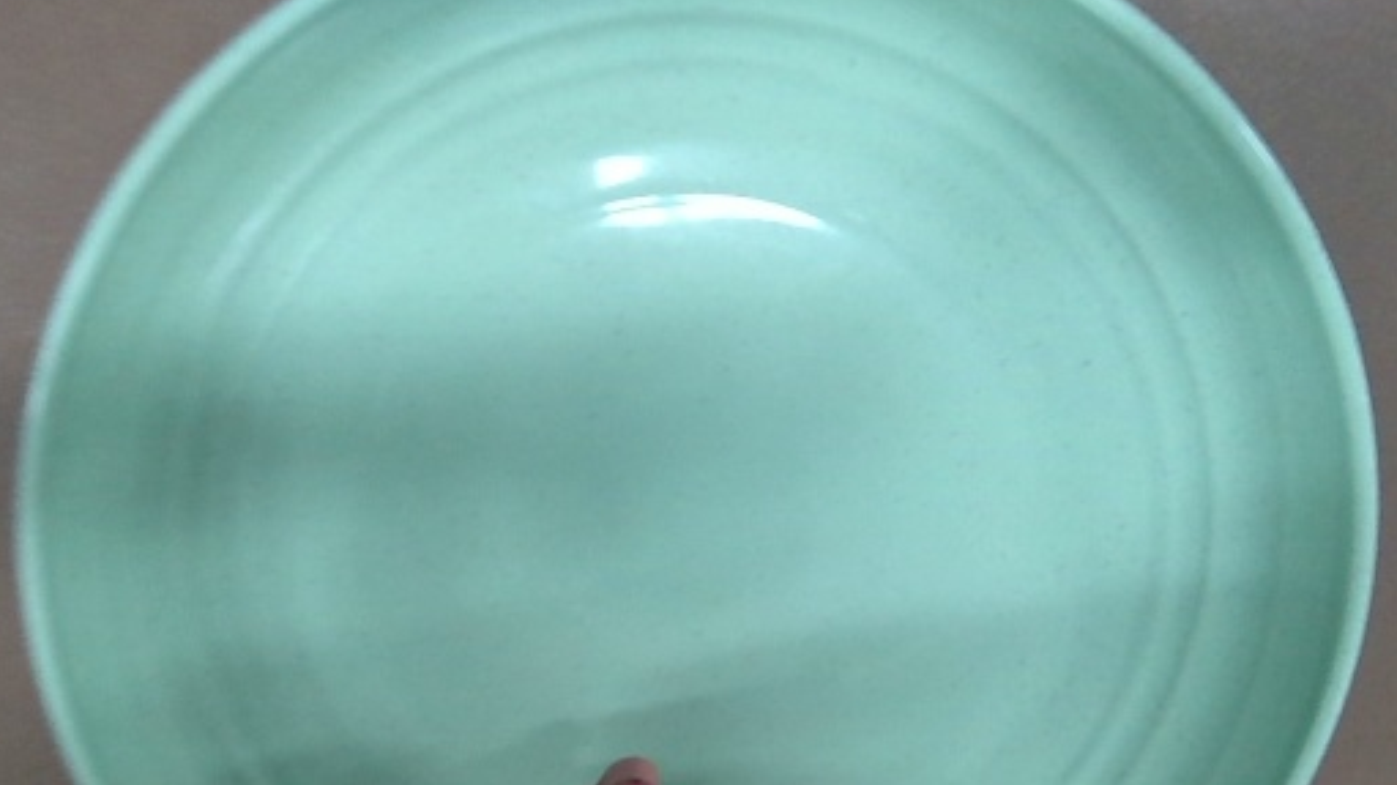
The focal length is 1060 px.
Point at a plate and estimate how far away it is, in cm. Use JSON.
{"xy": [706, 318], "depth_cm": 16.6}
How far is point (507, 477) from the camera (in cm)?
17.3
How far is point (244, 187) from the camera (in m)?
0.151
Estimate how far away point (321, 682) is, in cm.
18.0
